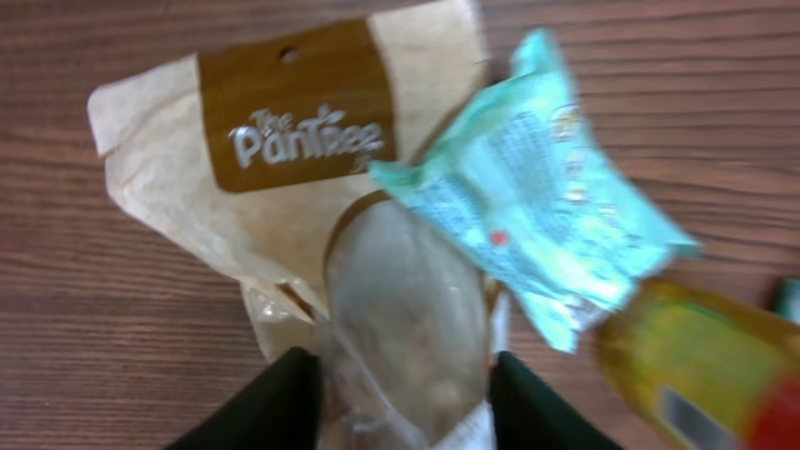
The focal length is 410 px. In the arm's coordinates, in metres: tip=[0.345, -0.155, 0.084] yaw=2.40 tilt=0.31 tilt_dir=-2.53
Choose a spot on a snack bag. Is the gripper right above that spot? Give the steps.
Snack bag: pixel (518, 188)
Spot straight below the gripper: (389, 301)
Error right in the picture ≈ 0.049 m
Error up in the picture ≈ 0.038 m
Picture right, in the arm's axes = (cos(yaw), sin(yaw)) = (cos(2.40), sin(2.40)) = (-0.737, 0.675)
Picture up, in the arm's axes = (-sin(yaw), cos(yaw)) = (-0.675, -0.737)
Move = error right × picture right + error up × picture up = 0.049 × (-0.737, 0.675) + 0.038 × (-0.675, -0.737) = (-0.062, 0.005) m
Goal = tip + move = (0.345, -0.155) + (-0.062, 0.005) = (0.283, -0.150) m
Distance to move = √((-0.062)² + 0.005²) = 0.062 m
Lined up (within 0.02 m)? 0.062 ≥ 0.02, so no
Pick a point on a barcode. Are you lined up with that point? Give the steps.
Barcode: pixel (698, 429)
Spot straight below the gripper: (389, 301)
Error right in the picture ≈ 0.105 m
Error up in the picture ≈ -0.042 m
Picture right, in the arm's axes = (cos(yaw), sin(yaw)) = (cos(2.40), sin(2.40)) = (-0.737, 0.675)
Picture up, in the arm's axes = (-sin(yaw), cos(yaw)) = (-0.675, -0.737)
Move = error right × picture right + error up × picture up = 0.105 × (-0.737, 0.675) + (-0.042) × (-0.675, -0.737) = (-0.049, 0.102) m
Goal = tip + move = (0.345, -0.155) + (-0.049, 0.102) = (0.296, -0.053) m
Distance to move = √((-0.049)² + 0.102²) = 0.113 m
Lined up (within 0.02 m)? 0.113 ≥ 0.02, so no
